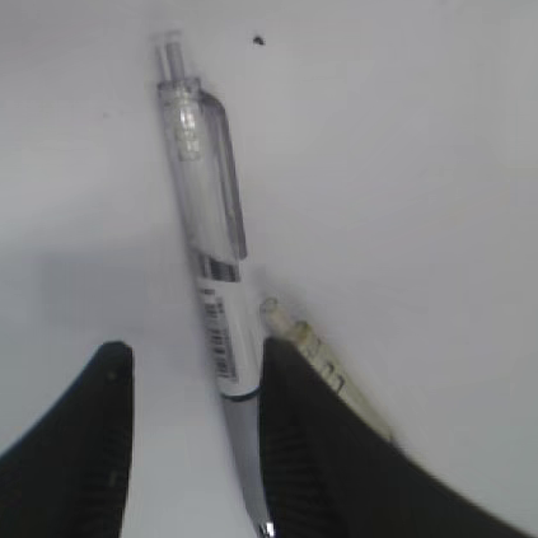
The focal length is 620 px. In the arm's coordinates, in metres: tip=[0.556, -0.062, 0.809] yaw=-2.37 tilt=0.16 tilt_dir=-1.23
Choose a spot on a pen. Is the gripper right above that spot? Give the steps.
Pen: pixel (193, 116)
Going straight down, the gripper lands at: (182, 300)
Error right in the picture ≈ 0.001 m
Error up in the picture ≈ 0.049 m
Picture right, in the arm's axes = (cos(yaw), sin(yaw)) = (cos(-2.37), sin(-2.37)) = (-0.717, -0.697)
Picture up, in the arm's axes = (-sin(yaw), cos(yaw)) = (0.697, -0.717)
Move = error right × picture right + error up × picture up = 0.001 × (-0.717, -0.697) + 0.049 × (0.697, -0.717) = (0.033, -0.036) m
Target = tip + move = (0.556, -0.062) + (0.033, -0.036) = (0.589, -0.098) m
Length of the move = √(0.033² + (-0.036)²) = 0.049 m
Lined up (within 0.02 m)? 0.049 ≥ 0.02, so no
